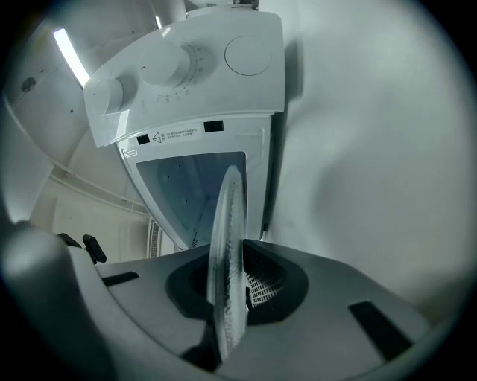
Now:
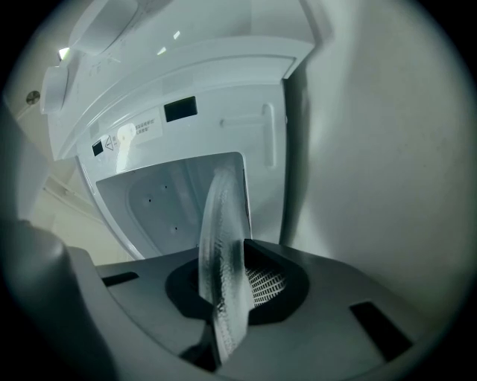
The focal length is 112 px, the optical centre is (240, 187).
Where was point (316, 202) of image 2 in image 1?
[284, 182]
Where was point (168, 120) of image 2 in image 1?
[205, 131]
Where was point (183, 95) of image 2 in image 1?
[216, 119]
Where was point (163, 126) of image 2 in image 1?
[202, 134]
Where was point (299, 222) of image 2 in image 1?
[276, 194]
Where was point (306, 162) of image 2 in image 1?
[281, 159]
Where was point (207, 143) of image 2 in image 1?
[227, 146]
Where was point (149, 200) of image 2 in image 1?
[168, 176]
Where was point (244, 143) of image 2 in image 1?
[247, 148]
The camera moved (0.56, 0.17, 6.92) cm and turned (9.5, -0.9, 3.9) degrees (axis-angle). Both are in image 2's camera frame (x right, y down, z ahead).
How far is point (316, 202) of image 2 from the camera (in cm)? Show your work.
Same point in image 1: (284, 182)
Lens distortion: too large to triangulate
Depth ≈ 7.1 cm
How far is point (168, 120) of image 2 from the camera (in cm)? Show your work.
Same point in image 1: (205, 131)
Lens distortion: too large to triangulate
Depth ≈ 5.9 cm
